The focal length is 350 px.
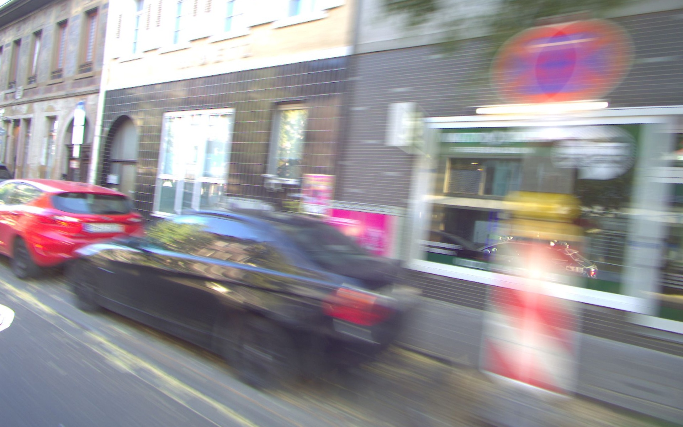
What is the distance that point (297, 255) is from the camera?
2.88 metres

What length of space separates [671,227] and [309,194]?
862cm

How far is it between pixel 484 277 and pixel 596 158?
2.33 m

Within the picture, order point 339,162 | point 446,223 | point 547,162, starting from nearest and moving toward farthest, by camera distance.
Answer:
1. point 547,162
2. point 339,162
3. point 446,223

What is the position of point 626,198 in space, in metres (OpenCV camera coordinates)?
(7.11, -0.58, 8.82)

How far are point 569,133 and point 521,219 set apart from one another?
7923 mm

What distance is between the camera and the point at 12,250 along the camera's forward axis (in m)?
5.42

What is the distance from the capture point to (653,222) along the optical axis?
5.07 meters

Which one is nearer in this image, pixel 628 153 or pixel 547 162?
pixel 547 162

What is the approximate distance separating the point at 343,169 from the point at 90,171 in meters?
10.7

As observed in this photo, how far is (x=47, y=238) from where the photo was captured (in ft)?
16.7

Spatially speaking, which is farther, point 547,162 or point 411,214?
point 411,214

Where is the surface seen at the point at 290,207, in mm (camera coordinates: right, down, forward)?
(-1180, -340, 7906)

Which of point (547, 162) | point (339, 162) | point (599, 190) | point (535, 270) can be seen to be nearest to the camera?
point (535, 270)

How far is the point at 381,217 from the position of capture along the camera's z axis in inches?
241

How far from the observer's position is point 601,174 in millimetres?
5089

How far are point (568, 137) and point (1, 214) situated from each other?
7.75m

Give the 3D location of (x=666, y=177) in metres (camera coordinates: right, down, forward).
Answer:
(4.67, -0.63, 5.07)

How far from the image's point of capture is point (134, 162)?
11679 mm

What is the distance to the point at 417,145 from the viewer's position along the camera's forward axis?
639 cm

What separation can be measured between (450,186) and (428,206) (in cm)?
761

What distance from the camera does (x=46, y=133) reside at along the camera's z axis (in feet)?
48.8

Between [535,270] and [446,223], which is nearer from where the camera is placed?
[535,270]
